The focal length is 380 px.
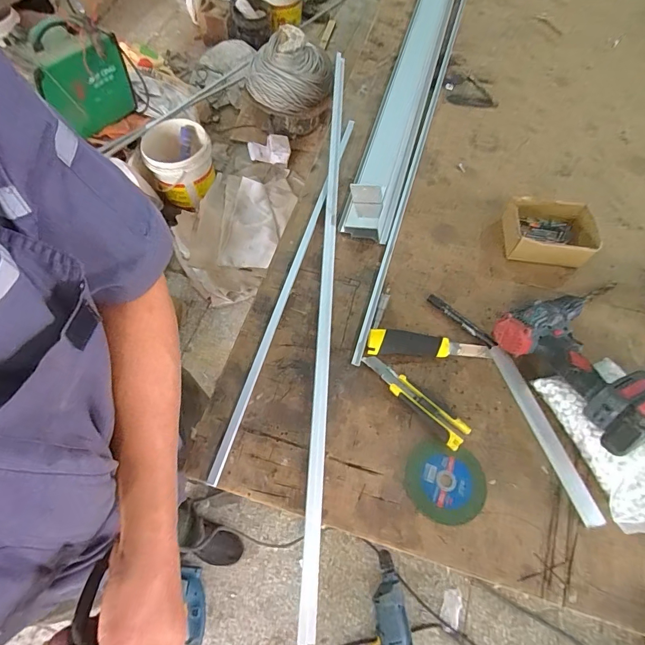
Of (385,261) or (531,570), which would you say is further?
(385,261)

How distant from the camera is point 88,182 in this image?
246mm

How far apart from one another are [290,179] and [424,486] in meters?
1.758

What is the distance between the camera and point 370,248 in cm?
69.2

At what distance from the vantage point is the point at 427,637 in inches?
43.81

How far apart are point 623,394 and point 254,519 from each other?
3.654 feet

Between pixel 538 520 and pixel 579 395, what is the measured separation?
170mm

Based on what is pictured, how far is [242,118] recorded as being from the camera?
2.107 meters

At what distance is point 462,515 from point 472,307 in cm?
31.9

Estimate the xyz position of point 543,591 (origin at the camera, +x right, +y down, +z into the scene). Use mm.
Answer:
(262, 320, 460)

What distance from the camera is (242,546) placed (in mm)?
1183

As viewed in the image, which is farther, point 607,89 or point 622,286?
point 607,89

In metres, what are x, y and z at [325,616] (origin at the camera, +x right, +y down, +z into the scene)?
(0.007, 0.871, 1.121)

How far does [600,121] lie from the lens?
2.843ft

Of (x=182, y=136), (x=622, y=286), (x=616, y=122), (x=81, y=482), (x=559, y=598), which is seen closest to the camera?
(x=81, y=482)

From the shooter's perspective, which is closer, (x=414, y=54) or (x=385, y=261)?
(x=385, y=261)

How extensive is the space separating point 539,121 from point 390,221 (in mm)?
458

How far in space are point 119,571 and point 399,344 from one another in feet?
1.455

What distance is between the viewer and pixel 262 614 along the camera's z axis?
112.6 centimetres

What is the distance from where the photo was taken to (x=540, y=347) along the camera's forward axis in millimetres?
556

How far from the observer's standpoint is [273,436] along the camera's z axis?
527 millimetres

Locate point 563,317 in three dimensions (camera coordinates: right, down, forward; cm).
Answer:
(35.5, -0.7, 58.0)

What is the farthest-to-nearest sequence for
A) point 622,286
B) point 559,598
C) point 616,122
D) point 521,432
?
point 616,122
point 622,286
point 521,432
point 559,598
